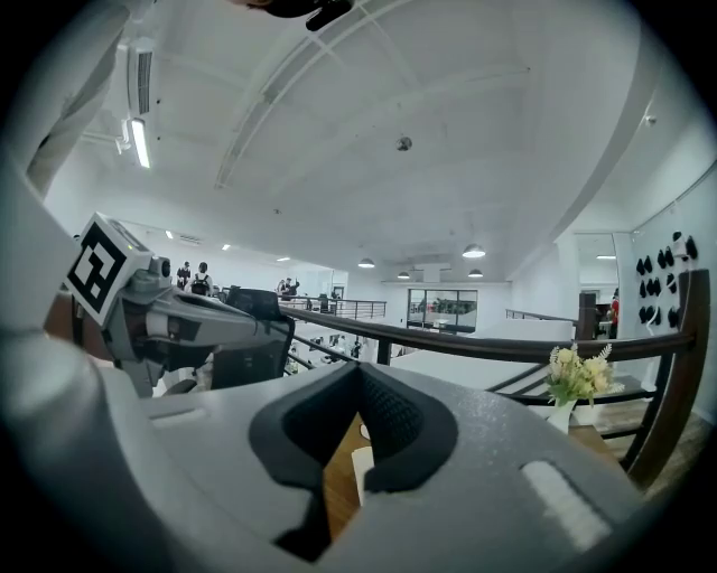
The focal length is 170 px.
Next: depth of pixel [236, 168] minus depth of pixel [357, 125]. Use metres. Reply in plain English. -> The offset in depth of pixel [236, 168] relative to pixel [357, 125] is 0.7 m.
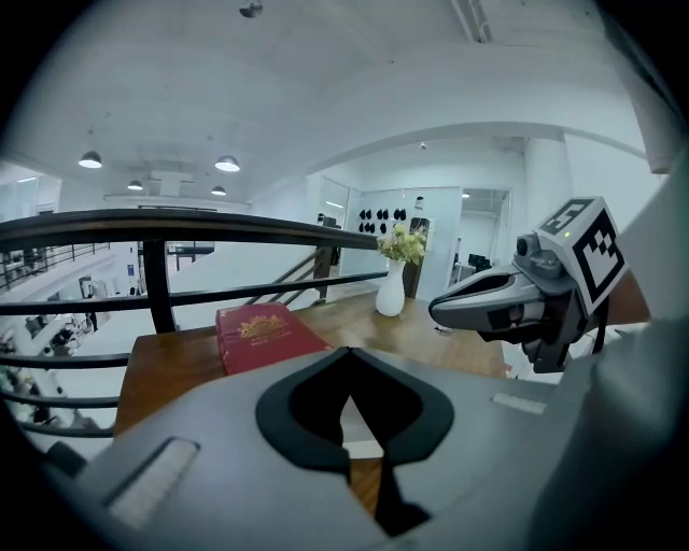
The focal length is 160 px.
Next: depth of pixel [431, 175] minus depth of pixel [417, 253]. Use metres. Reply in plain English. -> The offset in depth of pixel [431, 175] relative to pixel [417, 253] is 2.4 m.
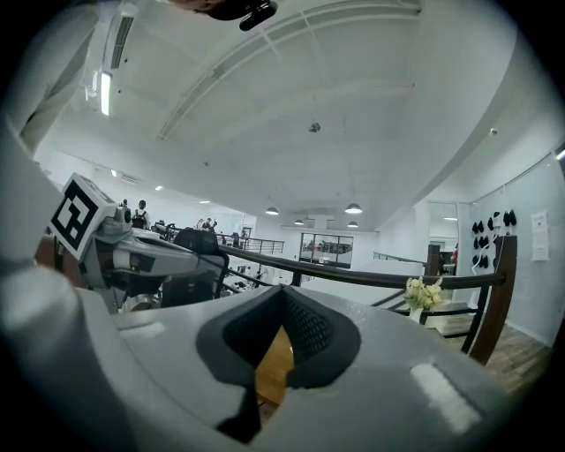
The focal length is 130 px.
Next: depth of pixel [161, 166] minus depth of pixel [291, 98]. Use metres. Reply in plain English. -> The offset in depth of pixel [161, 166] relative to pixel [291, 98] is 1.3 m.
